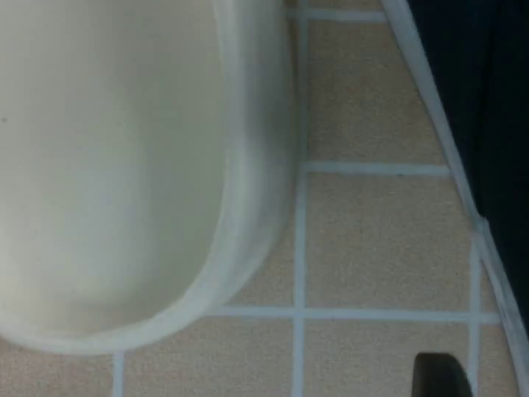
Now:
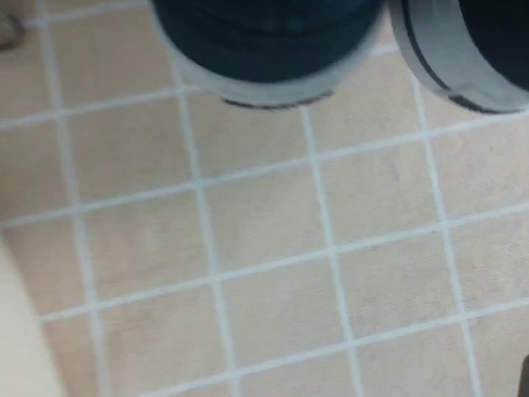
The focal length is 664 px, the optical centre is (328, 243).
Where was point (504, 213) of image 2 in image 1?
out of view
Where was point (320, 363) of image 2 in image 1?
out of view
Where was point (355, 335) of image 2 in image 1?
out of view
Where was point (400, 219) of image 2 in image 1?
out of view
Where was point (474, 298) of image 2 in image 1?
out of view
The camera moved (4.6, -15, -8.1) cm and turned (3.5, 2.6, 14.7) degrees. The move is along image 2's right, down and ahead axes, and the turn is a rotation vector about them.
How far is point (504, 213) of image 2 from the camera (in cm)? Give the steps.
Same point in image 1: out of view, so can't triangulate
Depth ≈ 29.2 cm
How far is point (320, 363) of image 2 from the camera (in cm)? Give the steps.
Same point in image 1: out of view, so can't triangulate
Depth ≈ 28.2 cm
